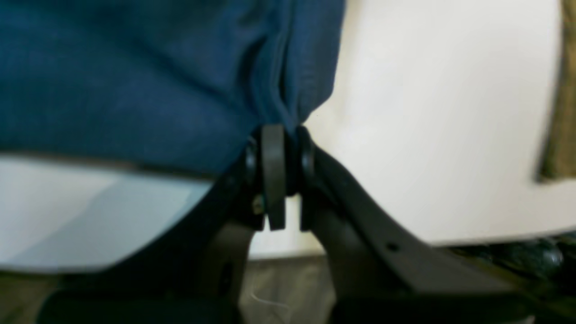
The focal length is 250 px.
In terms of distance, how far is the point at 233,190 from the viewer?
79 mm

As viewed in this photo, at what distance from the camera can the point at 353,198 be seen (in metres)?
0.074

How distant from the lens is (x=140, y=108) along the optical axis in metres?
0.108

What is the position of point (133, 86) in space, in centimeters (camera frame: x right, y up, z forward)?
(-6.7, 3.3, 10.5)

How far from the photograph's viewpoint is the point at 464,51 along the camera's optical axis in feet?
0.571

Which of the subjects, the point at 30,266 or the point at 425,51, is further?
the point at 425,51

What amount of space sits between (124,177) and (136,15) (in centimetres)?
7.1

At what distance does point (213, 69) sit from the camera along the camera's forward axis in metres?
0.112

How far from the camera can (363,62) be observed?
0.485 ft

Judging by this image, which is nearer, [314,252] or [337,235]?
[337,235]

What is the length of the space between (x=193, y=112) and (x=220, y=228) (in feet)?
0.227

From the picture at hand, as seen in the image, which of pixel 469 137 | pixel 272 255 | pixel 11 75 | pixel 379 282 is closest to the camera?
pixel 379 282

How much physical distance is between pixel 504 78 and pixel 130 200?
27.6 centimetres

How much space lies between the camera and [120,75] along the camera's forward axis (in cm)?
10.3

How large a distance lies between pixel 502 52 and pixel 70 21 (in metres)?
0.269

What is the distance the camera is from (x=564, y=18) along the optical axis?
207 mm

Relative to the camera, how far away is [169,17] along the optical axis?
103 millimetres

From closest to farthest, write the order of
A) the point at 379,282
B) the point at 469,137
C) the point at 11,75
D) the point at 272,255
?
the point at 379,282 → the point at 11,75 → the point at 272,255 → the point at 469,137

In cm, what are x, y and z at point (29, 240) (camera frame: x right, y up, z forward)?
(-11.7, -3.6, 11.0)

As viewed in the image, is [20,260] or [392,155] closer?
[20,260]

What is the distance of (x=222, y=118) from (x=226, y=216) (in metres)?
0.063

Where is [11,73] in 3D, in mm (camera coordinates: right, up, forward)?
(-105, 34, 91)

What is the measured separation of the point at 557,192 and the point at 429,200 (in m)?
0.196
